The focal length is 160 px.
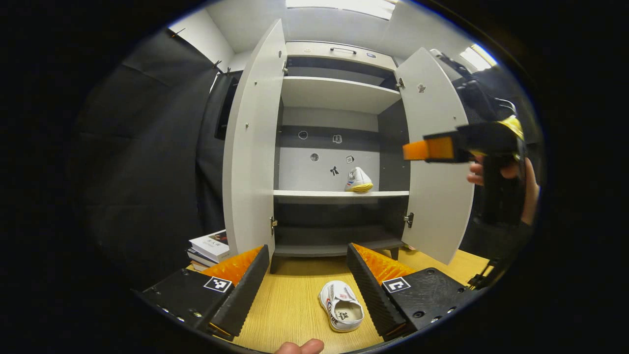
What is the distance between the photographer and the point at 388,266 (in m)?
0.092

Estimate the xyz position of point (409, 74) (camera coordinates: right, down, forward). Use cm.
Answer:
(34.9, -43.4, 37.2)

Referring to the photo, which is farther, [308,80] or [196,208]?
[196,208]

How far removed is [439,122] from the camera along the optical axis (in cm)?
29.7

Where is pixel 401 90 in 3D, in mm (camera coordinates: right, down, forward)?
(340, -389, 453)

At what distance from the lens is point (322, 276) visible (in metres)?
0.417

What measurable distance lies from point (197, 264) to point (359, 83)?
0.966 m

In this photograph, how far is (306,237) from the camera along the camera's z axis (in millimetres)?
513

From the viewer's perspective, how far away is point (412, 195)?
434 millimetres

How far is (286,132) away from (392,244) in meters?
0.666

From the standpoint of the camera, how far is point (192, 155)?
71.7cm

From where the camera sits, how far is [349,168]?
2.320ft

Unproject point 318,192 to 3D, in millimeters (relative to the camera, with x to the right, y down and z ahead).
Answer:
(12, 44, 416)

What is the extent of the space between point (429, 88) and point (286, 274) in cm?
80.5

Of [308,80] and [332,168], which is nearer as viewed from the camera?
[308,80]

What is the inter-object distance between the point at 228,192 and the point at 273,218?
24.2 centimetres

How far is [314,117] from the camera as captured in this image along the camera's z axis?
684 mm

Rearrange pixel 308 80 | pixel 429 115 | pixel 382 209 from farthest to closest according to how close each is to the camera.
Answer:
pixel 382 209 → pixel 308 80 → pixel 429 115

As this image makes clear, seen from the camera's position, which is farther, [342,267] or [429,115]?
[342,267]

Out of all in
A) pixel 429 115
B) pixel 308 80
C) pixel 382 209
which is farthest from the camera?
pixel 382 209

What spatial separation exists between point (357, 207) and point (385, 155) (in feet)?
0.956

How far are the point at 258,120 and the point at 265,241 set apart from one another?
0.294m

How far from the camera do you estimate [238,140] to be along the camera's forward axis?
0.197 m
